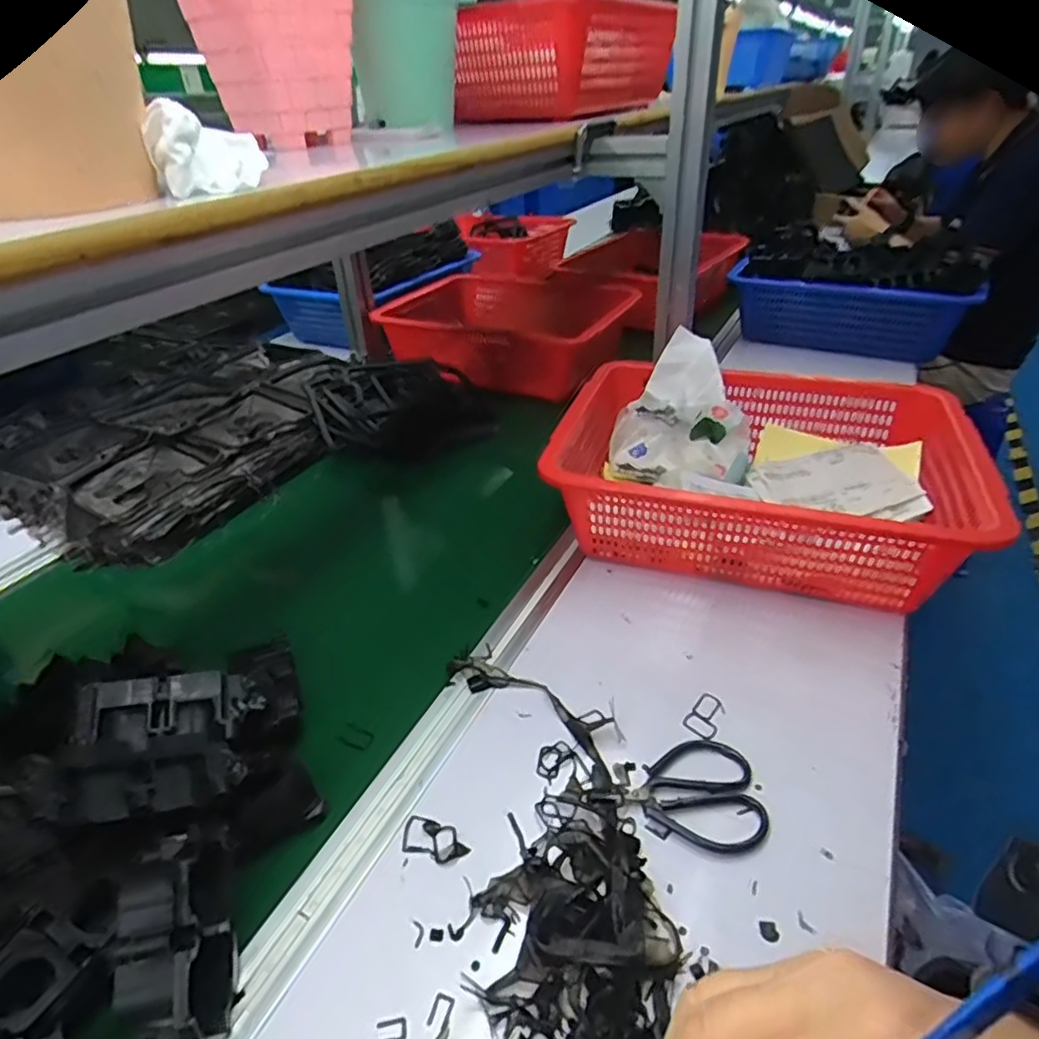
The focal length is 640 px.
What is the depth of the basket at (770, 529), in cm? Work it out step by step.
Edge pixels: (547, 441), (1020, 527)
True span ~ 51.2 cm
Apparent span = sqrt((1020 - 547)**2 + (527 - 441)**2) = 481 px
Depth = focal length * true span / apparent span = 640 * 51.2 / 481 = 68.1 cm
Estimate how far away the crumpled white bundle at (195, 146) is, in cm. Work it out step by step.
Edge pixels: (148, 155), (266, 155)
True span ~ 7.3 cm
Apparent span = 266 - 148 = 118 px
Depth = focal length * true span / apparent span = 640 * 7.3 / 118 = 39.6 cm
